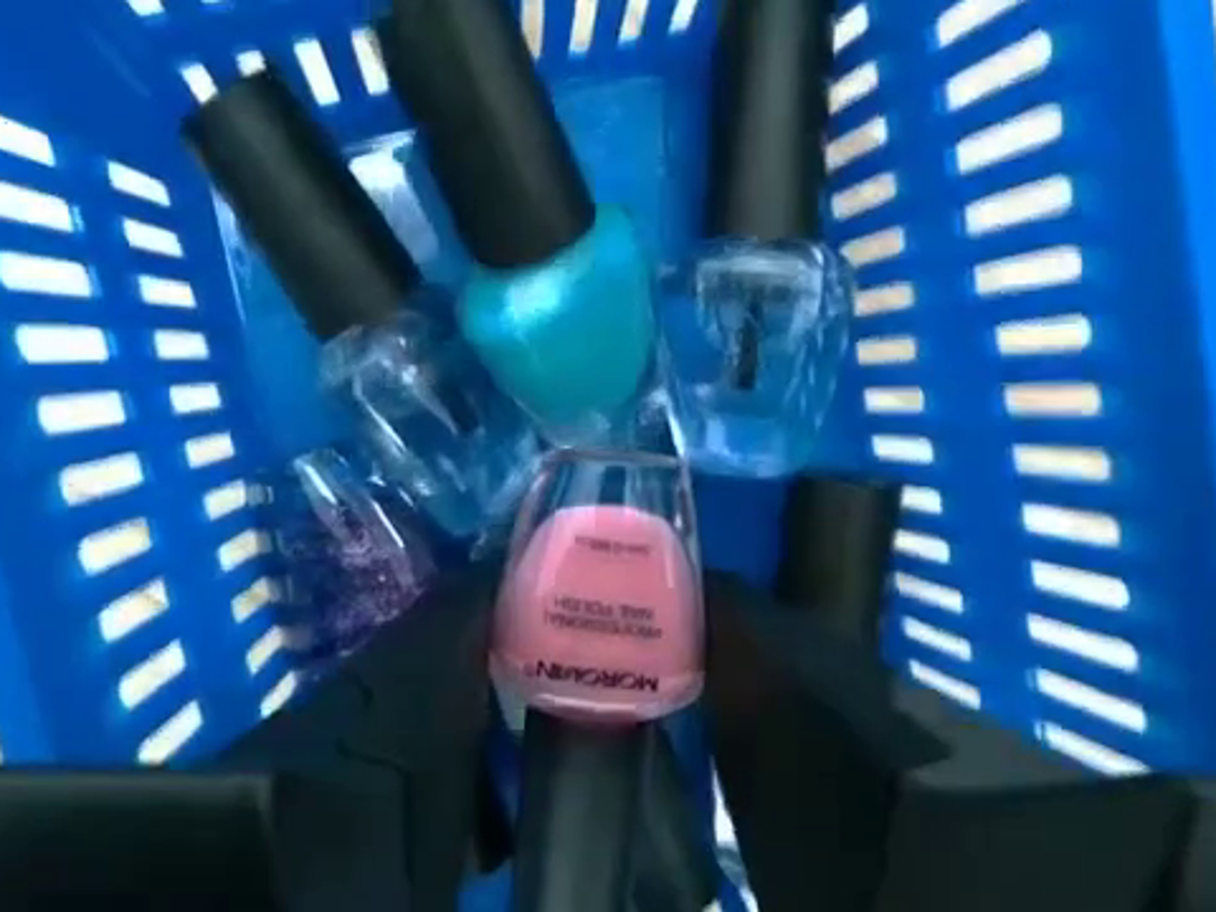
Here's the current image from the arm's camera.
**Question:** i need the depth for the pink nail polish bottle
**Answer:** 3.5 inches

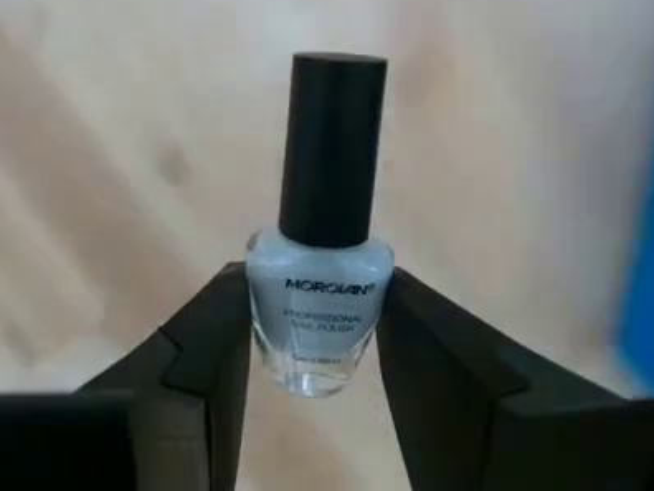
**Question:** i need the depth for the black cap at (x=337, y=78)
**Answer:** 3.4 inches

